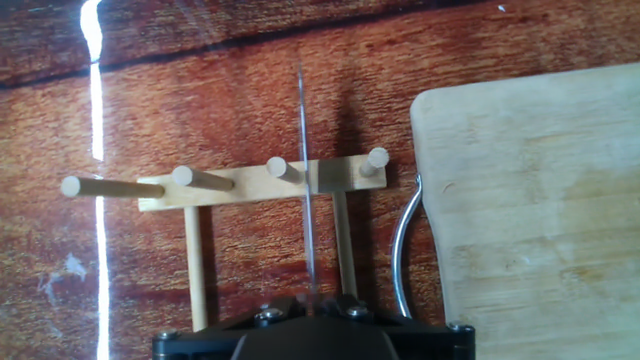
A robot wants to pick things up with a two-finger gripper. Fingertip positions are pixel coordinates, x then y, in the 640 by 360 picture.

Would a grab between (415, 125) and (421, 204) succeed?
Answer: No

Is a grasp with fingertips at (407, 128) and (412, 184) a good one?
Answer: No

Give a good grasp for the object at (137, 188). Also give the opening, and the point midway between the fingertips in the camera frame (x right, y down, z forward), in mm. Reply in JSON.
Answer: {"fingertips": [[219, 230], [223, 131]], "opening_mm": 55, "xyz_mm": [-56, 2, 250]}

